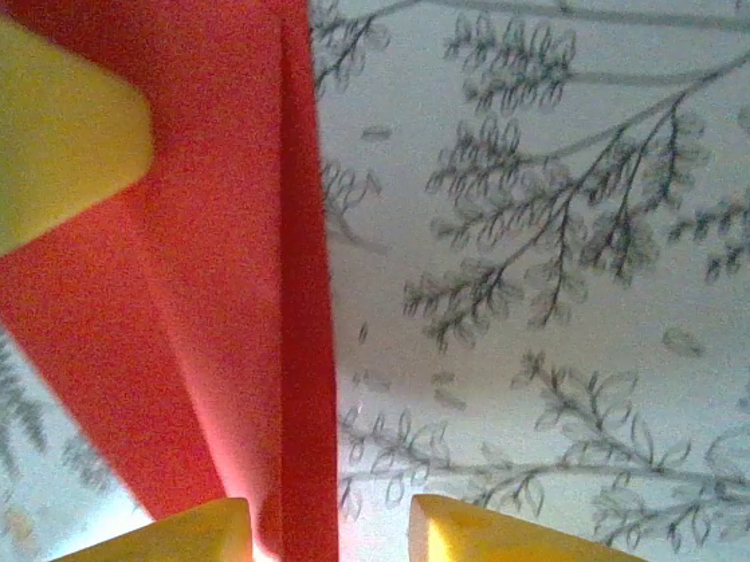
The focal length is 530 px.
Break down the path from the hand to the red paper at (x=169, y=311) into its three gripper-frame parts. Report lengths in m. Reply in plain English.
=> Your fingertips get to the red paper if you move the hand 0.034 m left, 0.026 m up and 0.034 m forward.
